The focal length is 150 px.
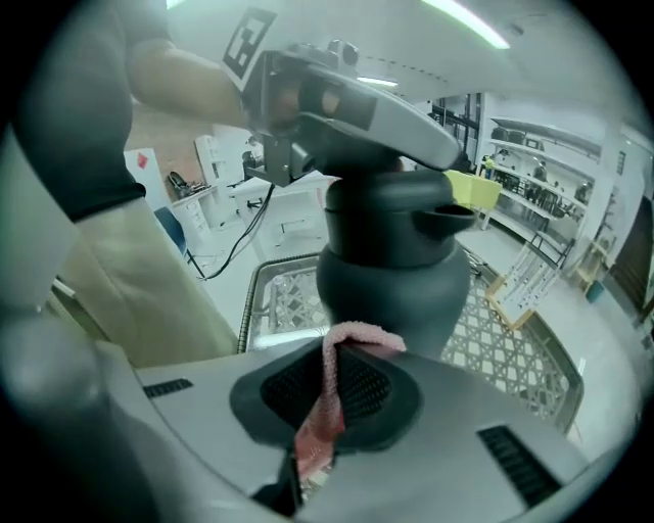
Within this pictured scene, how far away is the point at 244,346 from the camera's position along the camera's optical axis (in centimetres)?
22.2

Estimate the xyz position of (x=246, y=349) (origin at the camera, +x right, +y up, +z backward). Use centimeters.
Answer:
(-14.0, -14.7, -22.0)

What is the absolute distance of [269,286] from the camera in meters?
0.358

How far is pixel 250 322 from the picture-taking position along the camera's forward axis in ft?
0.873

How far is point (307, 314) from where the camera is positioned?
0.295 metres

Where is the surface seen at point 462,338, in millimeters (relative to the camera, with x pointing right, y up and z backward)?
(235, -137, -209)

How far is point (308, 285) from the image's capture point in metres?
0.358

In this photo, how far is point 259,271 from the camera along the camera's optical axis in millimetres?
391

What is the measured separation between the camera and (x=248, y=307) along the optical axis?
29.0 cm

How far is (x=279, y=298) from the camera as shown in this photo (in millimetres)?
328

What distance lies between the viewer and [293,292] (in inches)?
13.43
